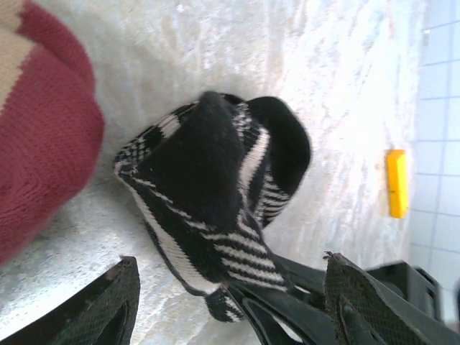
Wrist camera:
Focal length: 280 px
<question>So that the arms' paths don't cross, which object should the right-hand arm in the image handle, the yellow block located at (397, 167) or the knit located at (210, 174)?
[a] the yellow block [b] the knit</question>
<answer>[a]</answer>
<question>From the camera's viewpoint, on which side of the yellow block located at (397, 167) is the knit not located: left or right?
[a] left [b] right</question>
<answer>[b]</answer>
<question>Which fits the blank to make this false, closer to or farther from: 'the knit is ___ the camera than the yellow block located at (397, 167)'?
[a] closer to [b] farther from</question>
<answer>[b]</answer>
